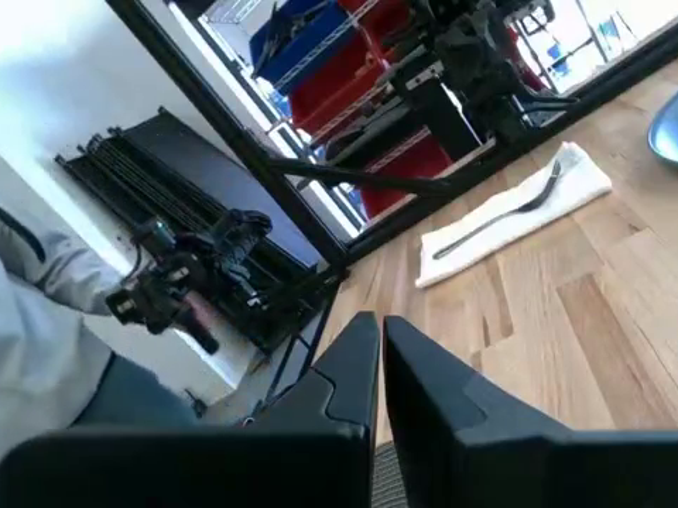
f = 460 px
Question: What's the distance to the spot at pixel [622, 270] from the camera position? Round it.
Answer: 36 cm

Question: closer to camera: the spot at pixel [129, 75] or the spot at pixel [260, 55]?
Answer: the spot at pixel [260, 55]

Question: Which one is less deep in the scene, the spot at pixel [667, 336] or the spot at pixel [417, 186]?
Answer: the spot at pixel [667, 336]

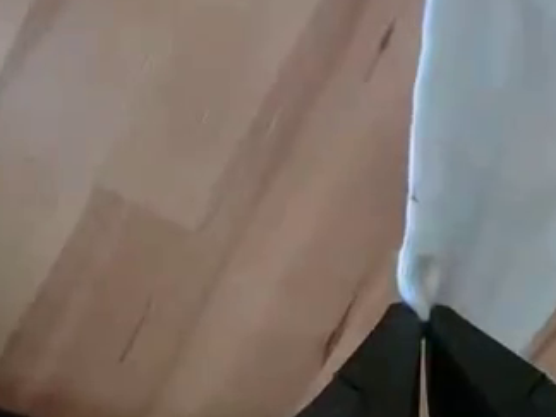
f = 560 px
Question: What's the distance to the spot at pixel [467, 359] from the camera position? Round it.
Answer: 7 cm

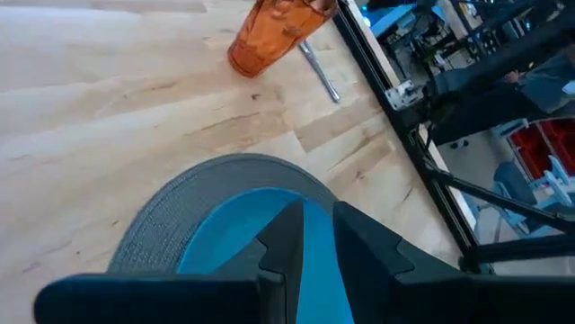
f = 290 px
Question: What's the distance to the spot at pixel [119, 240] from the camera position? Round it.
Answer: 27 cm

